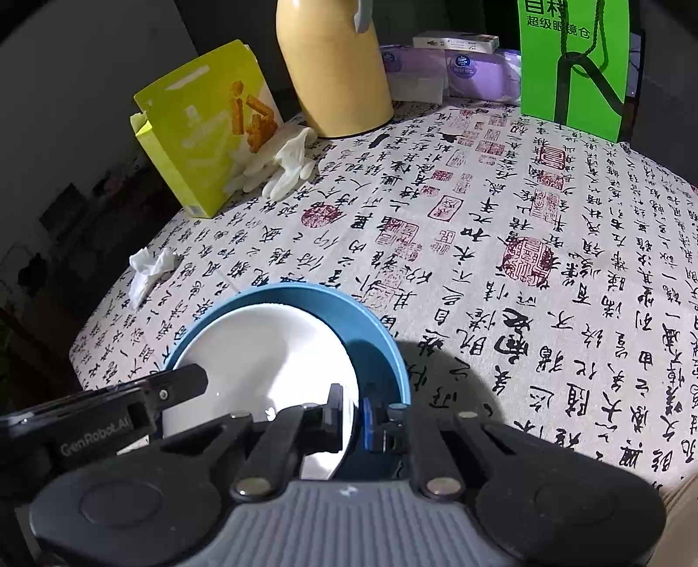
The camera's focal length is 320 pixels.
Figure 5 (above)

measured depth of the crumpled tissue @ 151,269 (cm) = 34.3
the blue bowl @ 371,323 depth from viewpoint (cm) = 15.3
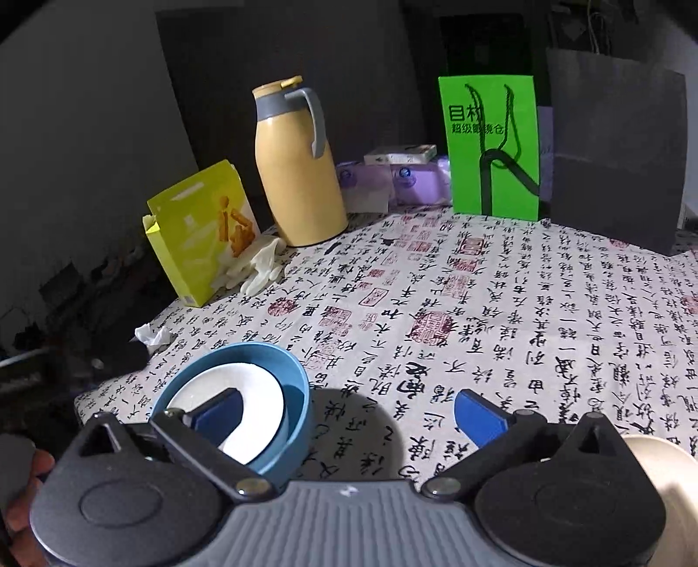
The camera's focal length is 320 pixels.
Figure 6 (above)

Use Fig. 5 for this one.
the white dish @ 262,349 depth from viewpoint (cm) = 17.5
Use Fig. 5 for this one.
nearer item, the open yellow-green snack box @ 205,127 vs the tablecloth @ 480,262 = tablecloth
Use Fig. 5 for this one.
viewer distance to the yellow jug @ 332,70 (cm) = 35.3
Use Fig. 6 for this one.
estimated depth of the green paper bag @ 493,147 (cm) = 48.8
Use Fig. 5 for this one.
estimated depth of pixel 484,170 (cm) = 33.4
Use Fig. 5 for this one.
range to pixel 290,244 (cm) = 32.7
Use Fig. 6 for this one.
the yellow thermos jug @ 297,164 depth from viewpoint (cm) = 51.8
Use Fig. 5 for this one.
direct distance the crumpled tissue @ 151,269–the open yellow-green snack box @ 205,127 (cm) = 19.6
